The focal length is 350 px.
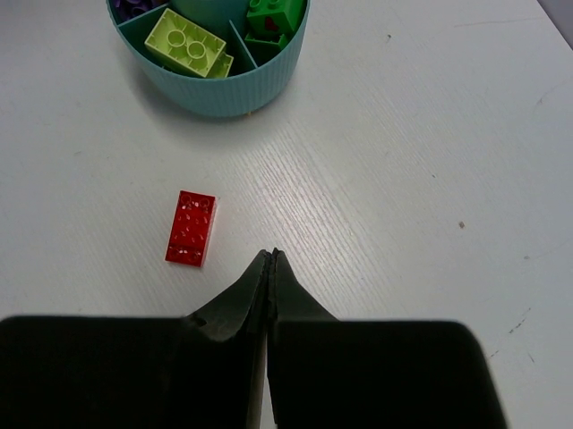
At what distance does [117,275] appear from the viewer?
1.034 feet

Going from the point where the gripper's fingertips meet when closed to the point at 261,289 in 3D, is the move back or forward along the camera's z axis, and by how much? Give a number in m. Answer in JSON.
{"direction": "back", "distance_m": 0.049}

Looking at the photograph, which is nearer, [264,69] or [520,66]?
[264,69]

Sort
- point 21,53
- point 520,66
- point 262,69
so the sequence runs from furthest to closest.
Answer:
point 520,66 → point 21,53 → point 262,69

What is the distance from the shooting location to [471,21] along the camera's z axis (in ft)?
1.202

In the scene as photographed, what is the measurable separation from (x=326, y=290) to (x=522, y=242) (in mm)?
203

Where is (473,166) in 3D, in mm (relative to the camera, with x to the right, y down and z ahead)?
(187, -54, 350)

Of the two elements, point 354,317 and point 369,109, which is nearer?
point 354,317

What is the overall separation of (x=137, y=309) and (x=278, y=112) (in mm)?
227

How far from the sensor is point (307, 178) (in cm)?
33.7

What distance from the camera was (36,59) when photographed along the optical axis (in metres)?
0.331

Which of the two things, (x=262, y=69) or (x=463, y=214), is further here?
(x=463, y=214)

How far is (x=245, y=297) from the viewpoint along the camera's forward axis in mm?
93

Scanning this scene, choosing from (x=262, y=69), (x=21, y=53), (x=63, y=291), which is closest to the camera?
(x=262, y=69)

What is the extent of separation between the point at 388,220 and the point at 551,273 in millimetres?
173

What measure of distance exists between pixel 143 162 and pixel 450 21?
346 millimetres

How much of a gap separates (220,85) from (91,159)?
158mm

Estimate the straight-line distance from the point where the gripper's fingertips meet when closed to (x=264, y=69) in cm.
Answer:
16.2

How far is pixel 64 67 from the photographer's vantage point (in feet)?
1.090

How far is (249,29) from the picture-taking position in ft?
0.889

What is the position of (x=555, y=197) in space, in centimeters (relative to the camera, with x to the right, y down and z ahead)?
(27.4, -2.3, 35.3)

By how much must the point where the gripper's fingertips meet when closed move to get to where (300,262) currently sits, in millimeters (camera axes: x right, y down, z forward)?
(19, 23, 179)

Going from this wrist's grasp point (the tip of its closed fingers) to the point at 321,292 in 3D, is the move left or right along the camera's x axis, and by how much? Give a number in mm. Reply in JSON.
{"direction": "right", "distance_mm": 39}

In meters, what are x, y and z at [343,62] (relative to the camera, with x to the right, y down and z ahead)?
(0.057, -0.160, 0.352)

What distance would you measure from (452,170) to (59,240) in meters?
0.380

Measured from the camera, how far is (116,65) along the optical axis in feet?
1.102

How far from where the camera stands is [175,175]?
1.078 ft
